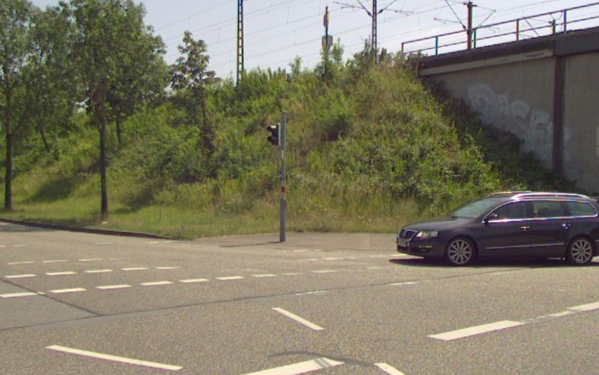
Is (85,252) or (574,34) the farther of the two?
(574,34)

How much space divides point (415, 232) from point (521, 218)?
2.17 metres

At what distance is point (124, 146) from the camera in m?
47.3

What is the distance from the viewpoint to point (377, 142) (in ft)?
91.3

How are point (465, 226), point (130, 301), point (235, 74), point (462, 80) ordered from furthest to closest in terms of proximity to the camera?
point (235, 74) → point (462, 80) → point (465, 226) → point (130, 301)

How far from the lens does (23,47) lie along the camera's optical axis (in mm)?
32367

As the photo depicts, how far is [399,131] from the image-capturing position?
28.6 m

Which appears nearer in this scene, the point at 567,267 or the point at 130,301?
the point at 130,301

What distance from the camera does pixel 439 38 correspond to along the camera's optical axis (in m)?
33.5

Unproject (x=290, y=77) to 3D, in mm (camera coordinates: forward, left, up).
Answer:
(39969, 492, 5735)

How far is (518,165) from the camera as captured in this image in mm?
27321

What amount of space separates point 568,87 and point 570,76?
1.33 ft

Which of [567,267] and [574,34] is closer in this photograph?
[567,267]

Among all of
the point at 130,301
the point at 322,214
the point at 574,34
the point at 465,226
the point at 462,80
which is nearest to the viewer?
the point at 130,301

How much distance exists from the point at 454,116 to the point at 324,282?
20813 mm

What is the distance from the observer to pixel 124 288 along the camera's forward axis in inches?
400

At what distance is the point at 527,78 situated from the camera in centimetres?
3004

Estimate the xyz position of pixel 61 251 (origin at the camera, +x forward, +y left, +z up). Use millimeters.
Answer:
(15855, 5238, -1348)

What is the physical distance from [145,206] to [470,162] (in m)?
14.5

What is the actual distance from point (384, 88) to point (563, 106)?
7381mm

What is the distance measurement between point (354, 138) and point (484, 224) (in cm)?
1315

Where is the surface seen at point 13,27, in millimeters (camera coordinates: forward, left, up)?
(32114, 12746, 6877)

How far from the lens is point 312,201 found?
81.9 ft
